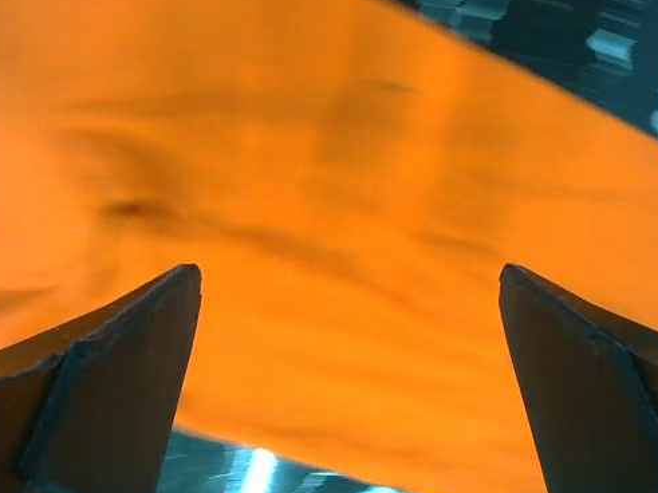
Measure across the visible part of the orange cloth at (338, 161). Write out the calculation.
Real size ≈ 20.7 cm
Opposite edges: (246, 441), (390, 5)
Size in the image = √((390 − 246)² + (441 − 5)²) = 459 px
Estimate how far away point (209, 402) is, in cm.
24.5
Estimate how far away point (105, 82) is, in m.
0.199
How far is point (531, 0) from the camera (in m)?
0.204
